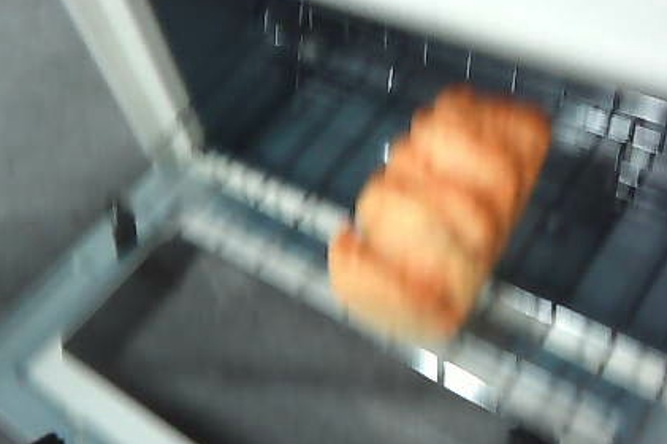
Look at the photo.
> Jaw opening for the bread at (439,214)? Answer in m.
0.058 meters
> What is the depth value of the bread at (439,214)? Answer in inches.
10.4 inches
